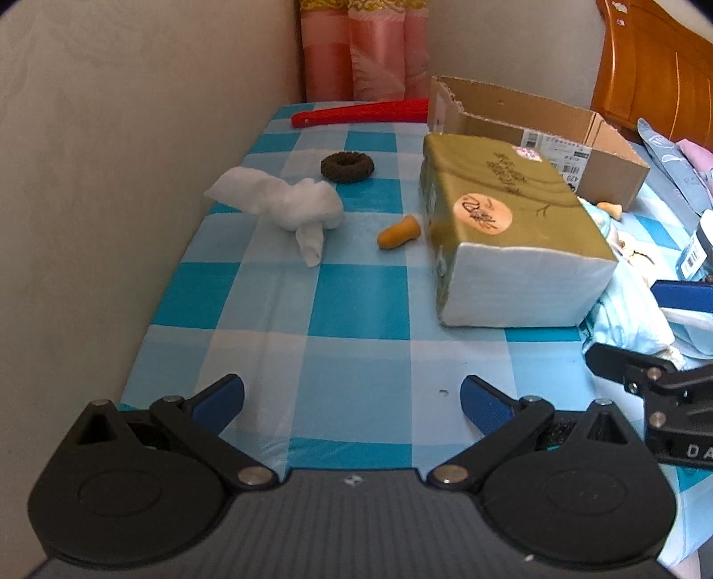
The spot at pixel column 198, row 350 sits 6.8 in from the camera.
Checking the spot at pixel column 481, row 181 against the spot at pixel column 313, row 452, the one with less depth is the spot at pixel column 313, row 452.
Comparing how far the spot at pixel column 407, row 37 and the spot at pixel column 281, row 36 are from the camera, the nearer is the spot at pixel column 281, row 36.
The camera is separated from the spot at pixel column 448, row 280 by 6.1 in.
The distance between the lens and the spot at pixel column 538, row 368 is 6.3 in.
